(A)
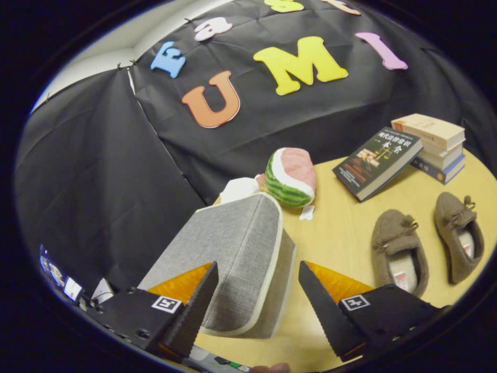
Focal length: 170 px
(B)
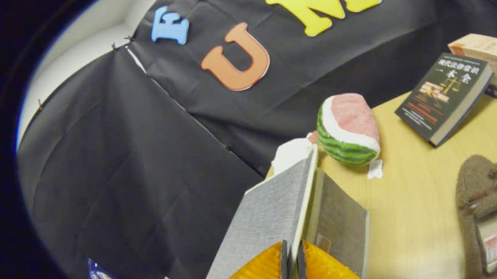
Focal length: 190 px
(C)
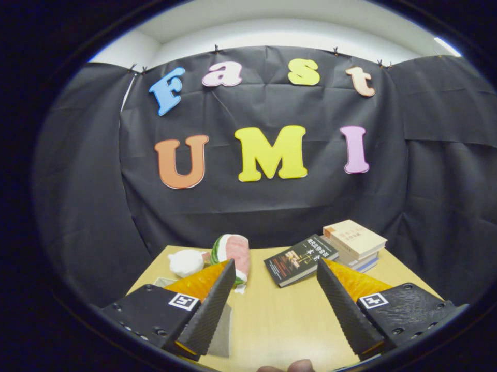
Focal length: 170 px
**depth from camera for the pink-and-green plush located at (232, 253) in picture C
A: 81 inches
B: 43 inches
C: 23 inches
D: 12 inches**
C

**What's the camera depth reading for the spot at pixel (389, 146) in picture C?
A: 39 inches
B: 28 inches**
B

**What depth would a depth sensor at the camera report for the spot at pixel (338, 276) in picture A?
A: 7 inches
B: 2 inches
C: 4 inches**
C

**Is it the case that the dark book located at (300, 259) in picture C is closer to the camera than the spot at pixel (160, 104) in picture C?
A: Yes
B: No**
A

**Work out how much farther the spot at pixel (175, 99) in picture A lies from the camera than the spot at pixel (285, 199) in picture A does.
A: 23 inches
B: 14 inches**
B

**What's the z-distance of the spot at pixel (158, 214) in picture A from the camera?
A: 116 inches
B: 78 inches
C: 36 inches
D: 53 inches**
C

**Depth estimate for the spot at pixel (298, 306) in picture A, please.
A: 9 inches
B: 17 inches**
A

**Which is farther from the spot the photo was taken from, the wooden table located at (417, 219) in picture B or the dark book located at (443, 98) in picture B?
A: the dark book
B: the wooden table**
A

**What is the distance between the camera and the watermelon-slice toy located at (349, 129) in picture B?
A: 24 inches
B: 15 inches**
B

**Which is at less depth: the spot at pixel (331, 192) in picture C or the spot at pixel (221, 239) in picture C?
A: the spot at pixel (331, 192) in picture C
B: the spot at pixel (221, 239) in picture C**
B

